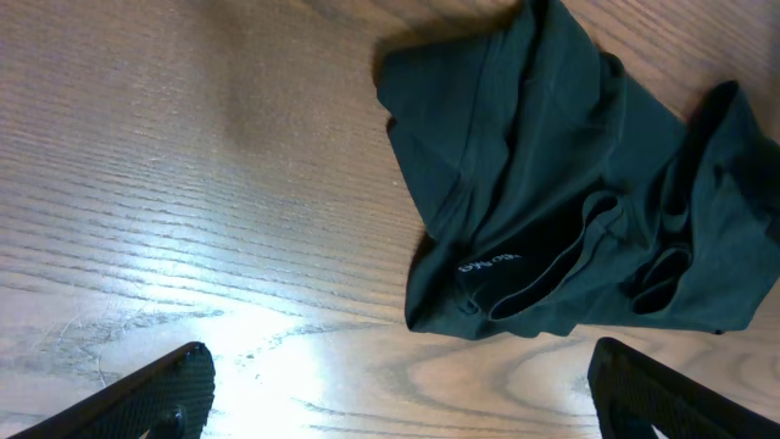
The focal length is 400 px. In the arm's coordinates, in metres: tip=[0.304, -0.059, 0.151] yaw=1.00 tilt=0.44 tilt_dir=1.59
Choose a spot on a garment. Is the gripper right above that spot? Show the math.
Garment: at (600, 207)
Spot straight below the gripper: (295, 219)
Error right in the image ≈ 0.223 m
Error up in the image ≈ 0.001 m
Image right, in the arm's axes = (cos(yaw), sin(yaw)) = (cos(1.00), sin(1.00)) = (0.540, 0.841)
Image up, in the arm's axes = (-sin(yaw), cos(yaw)) = (-0.841, 0.540)
Move = error right · image right + error up · image up = 0.223 · (0.540, 0.841) + 0.001 · (-0.841, 0.540) = (0.120, 0.188) m
Goal = tip + move = (0.304, -0.059) + (0.120, 0.188) = (0.424, 0.129) m
Length of the move = √(0.120² + 0.188²) = 0.223 m
Lined up (within 0.02 m)? 0.223 ≥ 0.02, so no
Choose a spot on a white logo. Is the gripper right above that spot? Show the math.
White logo: at (475, 266)
Spot straight below the gripper: (295, 219)
Error right in the image ≈ 0.122 m
Error up in the image ≈ -0.039 m
Image right, in the arm's axes = (cos(yaw), sin(yaw)) = (cos(1.00), sin(1.00)) = (0.540, 0.841)
Image up, in the arm's axes = (-sin(yaw), cos(yaw)) = (-0.841, 0.540)
Move = error right · image right + error up · image up = 0.122 · (0.540, 0.841) + (-0.039) · (-0.841, 0.540) = (0.099, 0.082) m
Goal = tip + move = (0.304, -0.059) + (0.099, 0.082) = (0.403, 0.023) m
Length of the move = √(0.099² + 0.082²) = 0.129 m
Lined up (within 0.02 m)? 0.129 ≥ 0.02, so no
